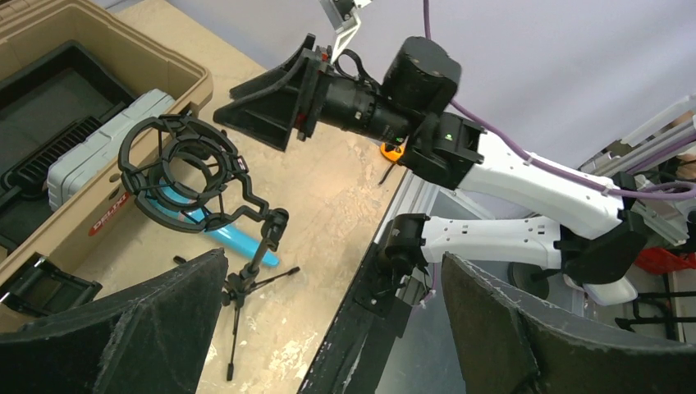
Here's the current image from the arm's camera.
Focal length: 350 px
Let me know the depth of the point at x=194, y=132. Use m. About 0.270m.
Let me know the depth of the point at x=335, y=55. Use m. About 0.359m.
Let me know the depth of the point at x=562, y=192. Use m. About 0.392m.
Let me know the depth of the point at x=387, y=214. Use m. About 0.758m.
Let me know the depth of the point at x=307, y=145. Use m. About 0.762m.
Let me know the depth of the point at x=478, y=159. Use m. About 0.384m.
